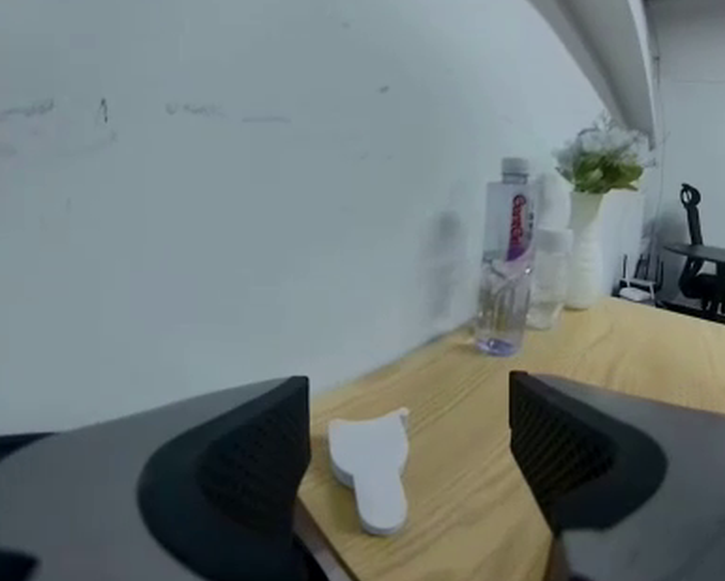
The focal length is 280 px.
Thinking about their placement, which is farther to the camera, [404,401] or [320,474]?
[404,401]

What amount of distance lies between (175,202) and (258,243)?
0.07 m

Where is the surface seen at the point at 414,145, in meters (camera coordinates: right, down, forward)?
(0.052, -0.150, 0.266)

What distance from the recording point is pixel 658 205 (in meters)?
1.56

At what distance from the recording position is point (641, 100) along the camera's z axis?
2.589 feet

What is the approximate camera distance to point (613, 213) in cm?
102.8

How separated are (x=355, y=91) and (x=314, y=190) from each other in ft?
0.33

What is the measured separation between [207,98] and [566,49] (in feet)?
2.68

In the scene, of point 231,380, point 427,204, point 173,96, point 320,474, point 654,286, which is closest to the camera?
point 173,96

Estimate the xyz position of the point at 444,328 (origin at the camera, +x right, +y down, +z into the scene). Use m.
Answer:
(0.108, 0.052, 0.372)

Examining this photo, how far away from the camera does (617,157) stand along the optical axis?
27.3 cm

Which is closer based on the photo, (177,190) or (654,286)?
(177,190)

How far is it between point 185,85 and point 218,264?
0.415 feet

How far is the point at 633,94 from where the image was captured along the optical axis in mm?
765

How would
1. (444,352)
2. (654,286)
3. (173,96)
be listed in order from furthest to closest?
1. (654,286)
2. (444,352)
3. (173,96)

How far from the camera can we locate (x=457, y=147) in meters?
0.30

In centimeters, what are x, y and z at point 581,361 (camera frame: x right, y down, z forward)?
(25.6, 9.6, 28.1)

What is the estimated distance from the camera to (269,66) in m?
0.17

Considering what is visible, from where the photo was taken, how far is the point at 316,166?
218 mm

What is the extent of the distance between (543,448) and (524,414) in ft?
0.04

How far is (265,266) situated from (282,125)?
0.11 metres

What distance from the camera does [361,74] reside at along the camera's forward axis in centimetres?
21.1

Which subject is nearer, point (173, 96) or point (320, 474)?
point (173, 96)
